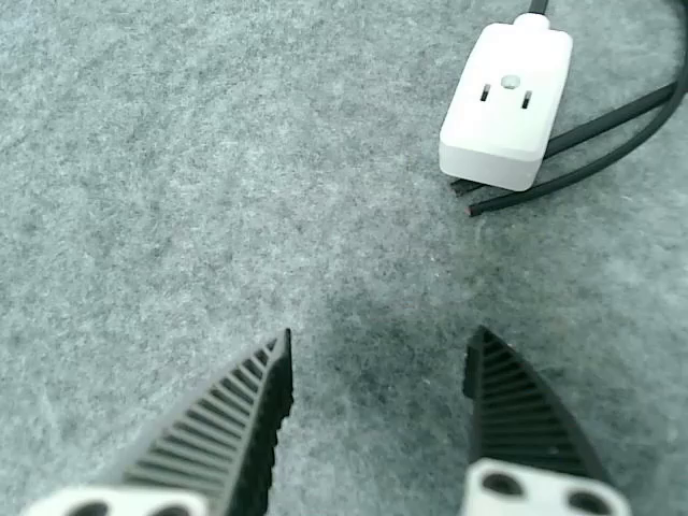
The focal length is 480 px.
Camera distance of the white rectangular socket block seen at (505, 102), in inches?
about 5.5 in

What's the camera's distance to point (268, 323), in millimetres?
about 157 mm

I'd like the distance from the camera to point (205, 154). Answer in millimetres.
about 178 mm

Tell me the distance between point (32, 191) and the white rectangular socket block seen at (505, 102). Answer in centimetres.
about 17.2 cm

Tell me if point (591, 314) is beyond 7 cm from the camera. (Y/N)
Y

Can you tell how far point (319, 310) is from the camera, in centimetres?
about 15.5 cm

